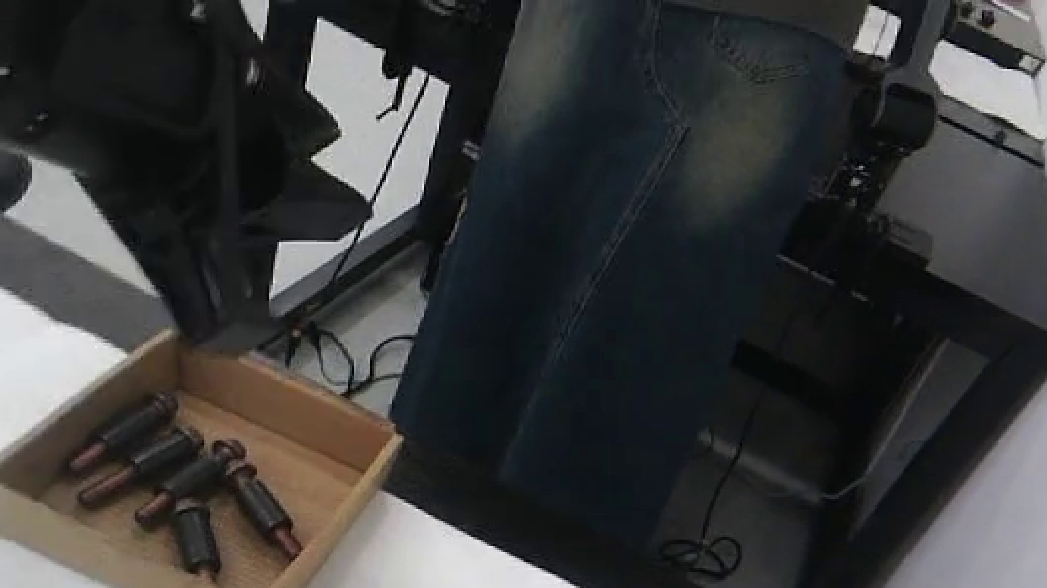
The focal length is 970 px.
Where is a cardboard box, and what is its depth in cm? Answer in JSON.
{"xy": [321, 450], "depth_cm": 60.6}
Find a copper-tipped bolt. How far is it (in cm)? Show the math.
Position in the image: (111, 440)
Opposite edges: (67, 468), (176, 400)
Span in the image = √((176 − 67)² + (468 − 400)²) = 128 px
Real span ≈ 7.1 cm
Distance = focal length × real span / span in the image = 970 × 7.1 / 128 = 53.8 cm
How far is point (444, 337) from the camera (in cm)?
125.5
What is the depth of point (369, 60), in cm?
257.1
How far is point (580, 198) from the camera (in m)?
1.11
